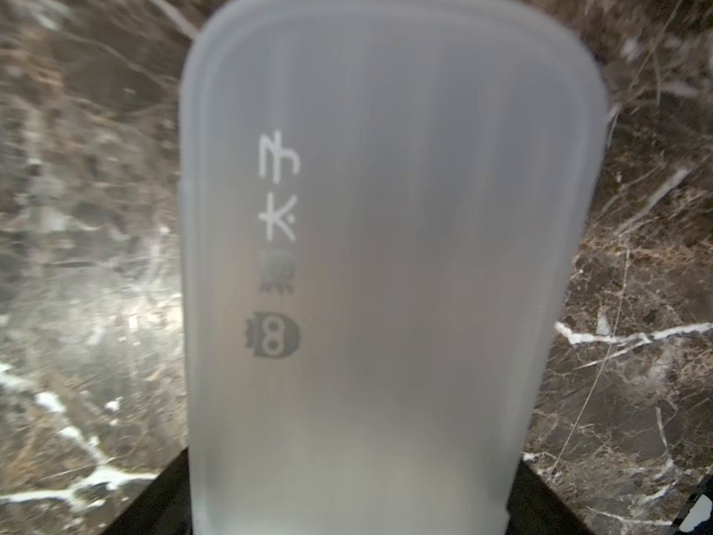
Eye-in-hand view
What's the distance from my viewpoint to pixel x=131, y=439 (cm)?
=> 16.8 centimeters
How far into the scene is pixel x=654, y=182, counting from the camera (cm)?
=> 17.0 centimeters
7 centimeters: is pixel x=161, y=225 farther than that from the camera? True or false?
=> true
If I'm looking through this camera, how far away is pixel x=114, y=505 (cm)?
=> 18.0 centimeters
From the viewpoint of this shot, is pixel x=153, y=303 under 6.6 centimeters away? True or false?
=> false
